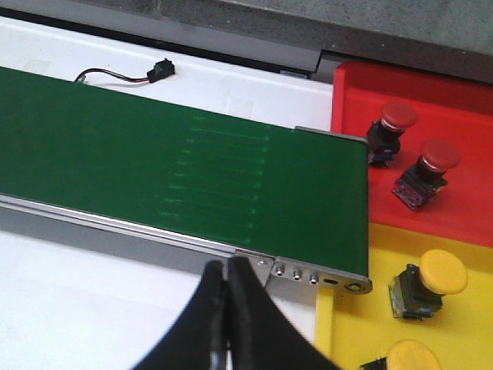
- fingertips to the red button at column 441, row 154: 36.2 centimeters.
- lens-to-yellow tray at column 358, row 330 distance: 37.6 centimeters.
- the yellow button at column 414, row 367 alignment move from the gripper's centerline: 12.7 centimeters right, 15.1 centimeters down.
- TCP correction for the yellow tray: 11.8 centimeters right, 18.9 centimeters down.
- end effector to the yellow button at column 414, row 367 axial: 12.5 centimeters.
